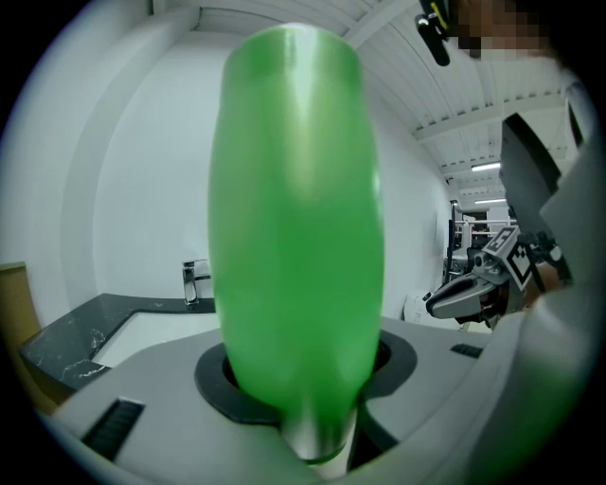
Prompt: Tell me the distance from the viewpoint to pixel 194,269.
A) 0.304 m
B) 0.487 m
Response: B) 0.487 m

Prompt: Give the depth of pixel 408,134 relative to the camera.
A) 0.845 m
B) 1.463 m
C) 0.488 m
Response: B) 1.463 m

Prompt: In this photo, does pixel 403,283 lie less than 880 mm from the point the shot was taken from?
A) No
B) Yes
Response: A) No

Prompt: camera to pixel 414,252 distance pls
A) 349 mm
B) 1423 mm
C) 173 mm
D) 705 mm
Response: B) 1423 mm

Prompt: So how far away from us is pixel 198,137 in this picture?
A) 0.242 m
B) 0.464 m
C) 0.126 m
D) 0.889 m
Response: B) 0.464 m

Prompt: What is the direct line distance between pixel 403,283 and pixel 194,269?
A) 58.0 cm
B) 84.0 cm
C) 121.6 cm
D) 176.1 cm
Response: D) 176.1 cm

